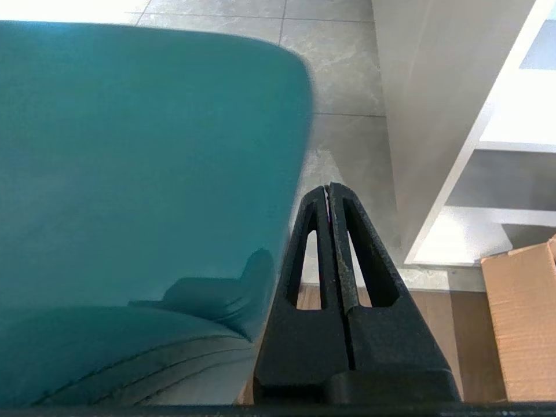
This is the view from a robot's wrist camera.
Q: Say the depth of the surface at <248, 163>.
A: 25.9 centimetres.
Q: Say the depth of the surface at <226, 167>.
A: 25.7 centimetres.
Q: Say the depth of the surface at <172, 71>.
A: 31.7 centimetres.
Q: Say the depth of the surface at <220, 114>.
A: 28.5 centimetres.
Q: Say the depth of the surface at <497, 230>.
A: 78.4 centimetres.
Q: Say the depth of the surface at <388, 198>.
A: 101.7 centimetres.
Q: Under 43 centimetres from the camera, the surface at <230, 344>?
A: Yes.
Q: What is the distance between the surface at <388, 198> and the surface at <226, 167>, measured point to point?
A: 83.2 centimetres.
